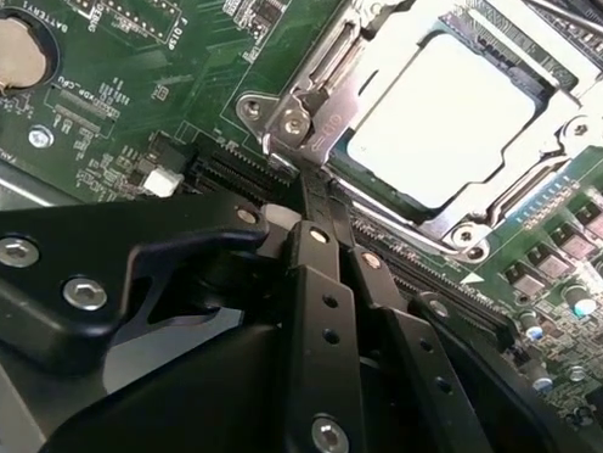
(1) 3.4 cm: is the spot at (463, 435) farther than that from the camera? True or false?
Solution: True
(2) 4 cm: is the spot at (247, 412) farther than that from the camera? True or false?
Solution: True
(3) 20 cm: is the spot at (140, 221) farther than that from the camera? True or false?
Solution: False
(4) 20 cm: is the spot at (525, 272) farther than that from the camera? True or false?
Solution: False
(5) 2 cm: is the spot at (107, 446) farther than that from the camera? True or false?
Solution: True
